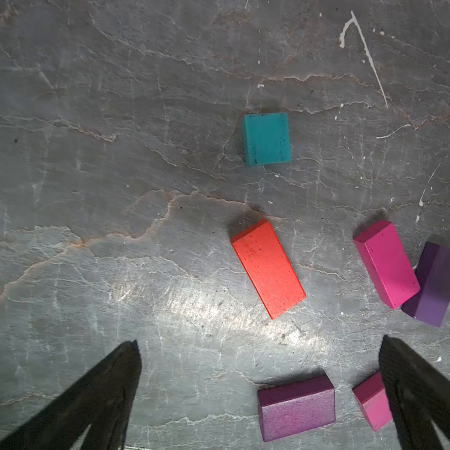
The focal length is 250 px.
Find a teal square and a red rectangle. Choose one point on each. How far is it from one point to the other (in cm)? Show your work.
Teal square: pixel (266, 138), depth ≈ 16.5 cm
Red rectangle: pixel (267, 269), depth ≈ 17.4 cm
Offset in the image plane ≈ 8.2 cm
Depth offset = 17.4 − 16.5 = 0.9 cm
Straight-line distance = √(offset in the image plane² + depth offset²) = √(8.2² + 0.9²) = 8.2 cm
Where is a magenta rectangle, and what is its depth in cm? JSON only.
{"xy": [386, 263], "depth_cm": 19.4}
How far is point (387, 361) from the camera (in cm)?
9.2
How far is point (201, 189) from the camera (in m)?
0.17
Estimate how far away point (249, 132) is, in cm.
16.2
